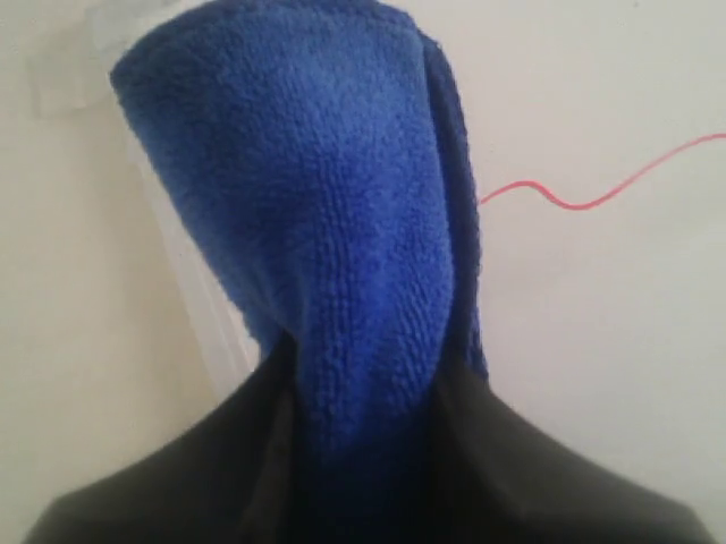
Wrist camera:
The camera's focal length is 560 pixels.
Is the blue cloth at pixel (307, 227) less than 50 mm out from the lens? (yes/no) Answer: no
What is the direct line distance between the blue cloth at pixel (307, 227) and the spot at pixel (648, 249)? Report lengths in millimetres. Answer: around 150 mm
Find out if the spot at pixel (141, 374) is farther than 90 mm from the camera
(yes/no) Answer: yes
